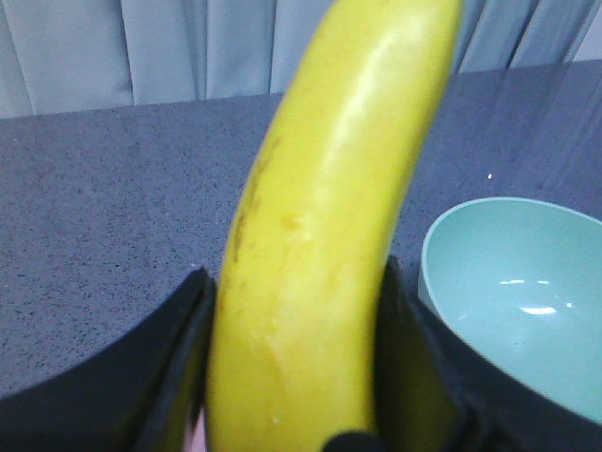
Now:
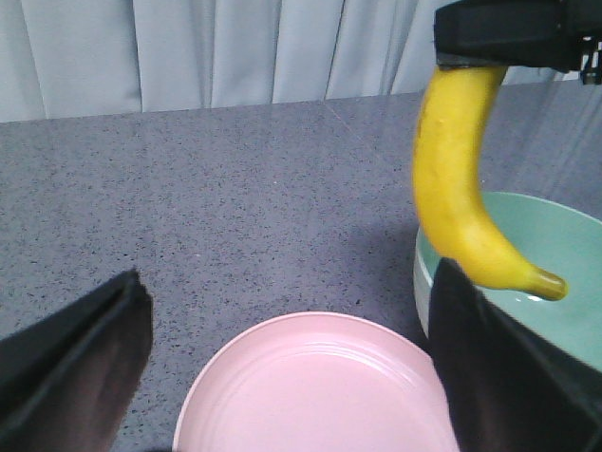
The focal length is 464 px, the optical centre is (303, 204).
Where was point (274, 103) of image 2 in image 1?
[272, 92]
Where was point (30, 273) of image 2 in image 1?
[18, 289]
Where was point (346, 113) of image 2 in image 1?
hidden
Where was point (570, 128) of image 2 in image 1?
[579, 115]
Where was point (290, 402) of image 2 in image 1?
hidden
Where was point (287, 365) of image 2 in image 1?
hidden
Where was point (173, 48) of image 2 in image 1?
[164, 39]
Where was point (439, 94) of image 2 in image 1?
moved
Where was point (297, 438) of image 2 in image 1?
out of view
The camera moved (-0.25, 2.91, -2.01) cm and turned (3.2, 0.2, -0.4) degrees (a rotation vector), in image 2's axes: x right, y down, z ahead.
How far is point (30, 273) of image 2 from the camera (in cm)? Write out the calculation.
Match in image 1: (18, 289)
Lens distortion: small
Corrected for the turn = (18, 289) rotated by (-3.2, -0.2, 0.4) degrees = (12, 314)
Shift in y = 314 - 273 = 41 px
Pixels from centre = 314 - 204 = 110 px
Depth = (focal length * move down - pixels from centre * move ahead) / shift = (464 * 2.91 - 110 * (-2.01)) / 41 = (1350.24 - (-221.1)) / 41 = 1571.34 / 41 = 38.3 cm
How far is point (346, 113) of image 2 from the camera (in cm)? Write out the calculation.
Match in image 1: hidden, so can't triangulate
Estimated depth: about 71.9 cm
